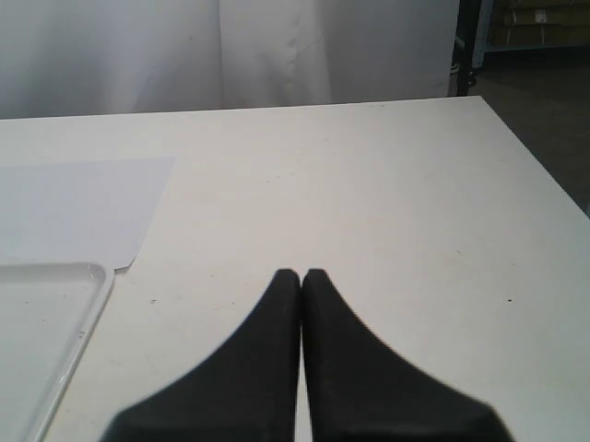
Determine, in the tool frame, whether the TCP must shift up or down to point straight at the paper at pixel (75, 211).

Down

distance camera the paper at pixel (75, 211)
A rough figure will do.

Around 19 inches

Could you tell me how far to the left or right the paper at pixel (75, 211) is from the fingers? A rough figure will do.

Left: 9 inches

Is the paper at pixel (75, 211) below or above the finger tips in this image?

Above

